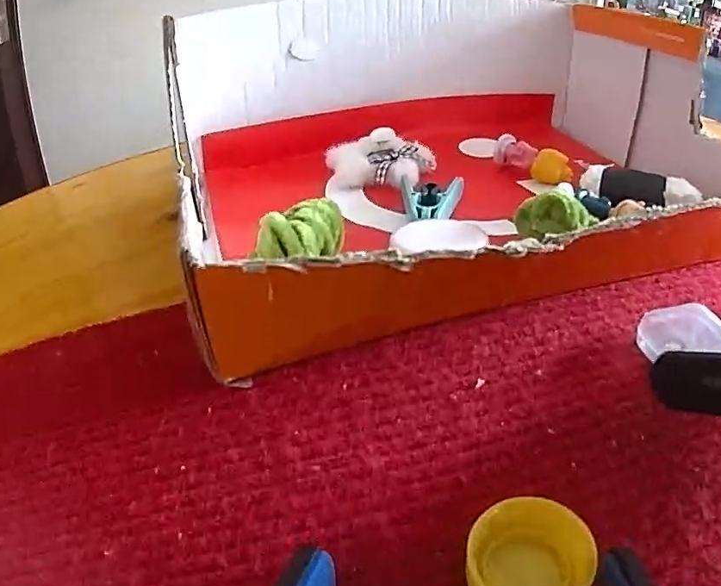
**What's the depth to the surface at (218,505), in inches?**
About 5.3 in.

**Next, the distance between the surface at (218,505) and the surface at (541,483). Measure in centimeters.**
About 9.0 cm.

